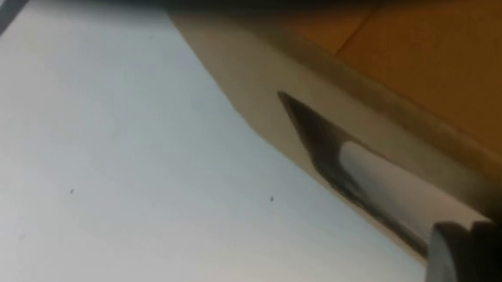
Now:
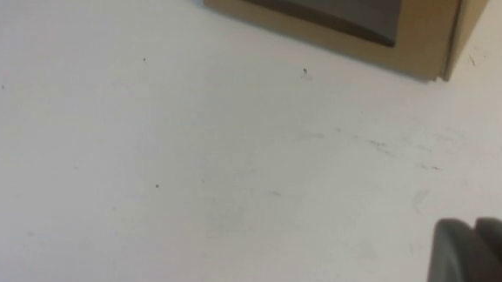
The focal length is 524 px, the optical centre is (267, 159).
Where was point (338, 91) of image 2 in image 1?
out of view
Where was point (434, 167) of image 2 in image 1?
out of view
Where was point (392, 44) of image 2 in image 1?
out of view
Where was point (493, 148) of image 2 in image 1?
out of view
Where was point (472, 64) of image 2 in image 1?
out of view
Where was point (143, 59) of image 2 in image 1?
[269, 194]
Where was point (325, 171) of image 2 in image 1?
out of view
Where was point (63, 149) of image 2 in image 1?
out of view
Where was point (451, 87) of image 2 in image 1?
out of view
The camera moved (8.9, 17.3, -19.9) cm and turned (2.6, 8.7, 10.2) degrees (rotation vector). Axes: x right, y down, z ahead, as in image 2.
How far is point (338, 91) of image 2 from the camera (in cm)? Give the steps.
Same point in image 1: out of view, so can't triangulate
Depth ≈ 56.4 cm
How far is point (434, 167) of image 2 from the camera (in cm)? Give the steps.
Same point in image 1: out of view, so can't triangulate
Depth ≈ 50.7 cm
